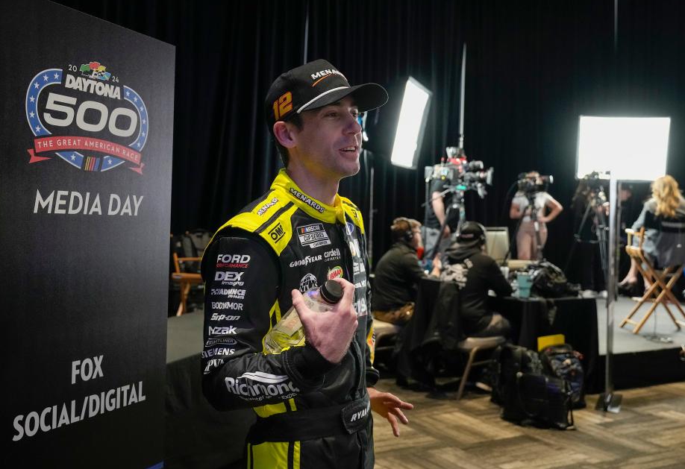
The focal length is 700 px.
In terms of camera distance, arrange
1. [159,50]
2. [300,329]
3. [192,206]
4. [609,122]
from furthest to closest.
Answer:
1. [192,206]
2. [609,122]
3. [159,50]
4. [300,329]

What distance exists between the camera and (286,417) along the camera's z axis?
1.21 m

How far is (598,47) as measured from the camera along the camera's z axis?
9.93 meters

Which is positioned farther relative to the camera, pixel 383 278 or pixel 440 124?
pixel 440 124

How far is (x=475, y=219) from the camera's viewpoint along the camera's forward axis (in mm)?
9679

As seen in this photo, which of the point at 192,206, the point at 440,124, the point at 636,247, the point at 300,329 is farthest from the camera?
the point at 440,124

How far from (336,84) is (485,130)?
8.63m

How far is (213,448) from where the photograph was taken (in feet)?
9.69

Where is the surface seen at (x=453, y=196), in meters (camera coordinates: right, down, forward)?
(0.99, -0.34, 6.24)

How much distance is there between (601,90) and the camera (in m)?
9.99

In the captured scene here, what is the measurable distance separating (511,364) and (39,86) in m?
3.50

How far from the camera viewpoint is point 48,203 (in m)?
1.15

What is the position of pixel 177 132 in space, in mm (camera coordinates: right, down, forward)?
(-1582, -983, 6720)

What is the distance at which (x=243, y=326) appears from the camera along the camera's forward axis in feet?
3.68

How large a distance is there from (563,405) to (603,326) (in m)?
2.16

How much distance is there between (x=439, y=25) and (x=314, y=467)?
27.5 feet

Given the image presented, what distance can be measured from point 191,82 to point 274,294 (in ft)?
19.6

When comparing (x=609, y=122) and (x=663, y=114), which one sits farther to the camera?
(x=663, y=114)

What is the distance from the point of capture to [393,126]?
5.66 metres

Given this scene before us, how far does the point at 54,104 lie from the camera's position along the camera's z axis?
115cm

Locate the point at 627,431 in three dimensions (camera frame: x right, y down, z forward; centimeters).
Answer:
(159, 110, 390)

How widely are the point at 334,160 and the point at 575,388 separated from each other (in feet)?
11.6

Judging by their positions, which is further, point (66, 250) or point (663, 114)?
point (663, 114)
